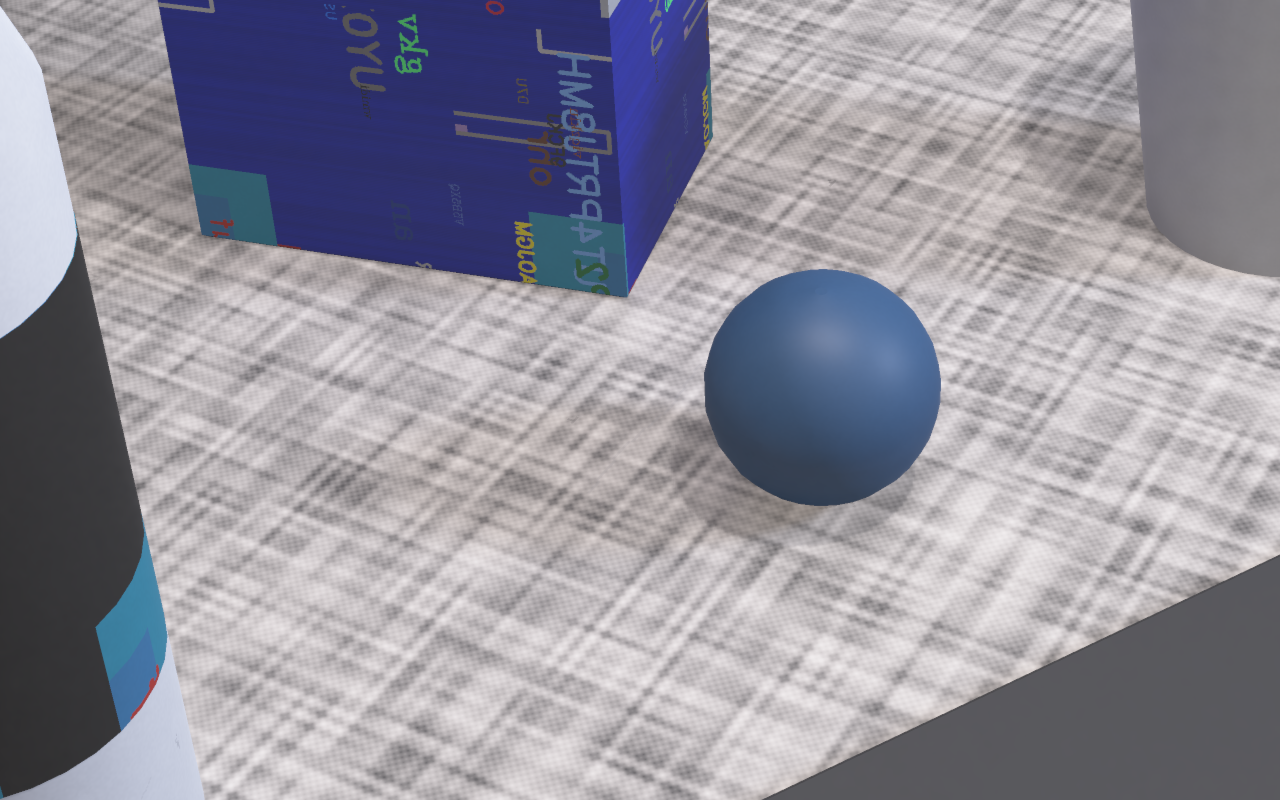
Could you estimate how far the ball near (822, 387) is from the camera?
(1) 981 millimetres (2) 203 millimetres (3) 447 millimetres
3
From this vantage point, how far off is pixel (856, 390)?
(1) 114 millimetres (2) 283 millimetres (3) 179 millimetres (4) 447 millimetres
4
Pixel (856, 390) is how far from the ball near (822, 387)?
6 millimetres
what is distance of pixel (115, 627) to the camera
(1) 374 millimetres (2) 813 millimetres
1
Checking: how far is pixel (589, 487) from my camera right now?
(1) 260 millimetres (2) 482 millimetres
2
Pixel (565, 357) is how far from the camera?
(1) 327 millimetres (2) 208 millimetres (3) 514 millimetres
3
